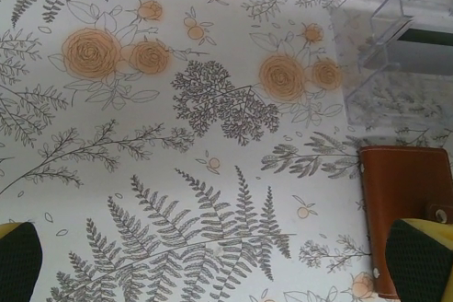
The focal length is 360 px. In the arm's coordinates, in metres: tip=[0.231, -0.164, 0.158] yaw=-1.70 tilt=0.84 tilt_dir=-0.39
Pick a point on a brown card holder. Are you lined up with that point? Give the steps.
Brown card holder: at (407, 181)
Going straight down, the gripper lands at: (147, 238)
Error right in the image ≈ 0.189 m
Error up in the image ≈ 0.038 m
Image right, in the arm's axes = (cos(yaw), sin(yaw)) = (cos(-1.70), sin(-1.70)) = (-0.129, -0.992)
Image up, in the arm's axes = (-sin(yaw), cos(yaw)) = (0.992, -0.129)
Move = error right · image right + error up · image up = 0.189 · (-0.129, -0.992) + 0.038 · (0.992, -0.129) = (0.013, -0.192) m
Target = tip + move = (0.231, -0.164) + (0.013, -0.192) = (0.244, -0.356) m
Distance to move = √(0.013² + (-0.192)²) = 0.192 m
Lined up (within 0.02 m)? 0.192 ≥ 0.02, so no
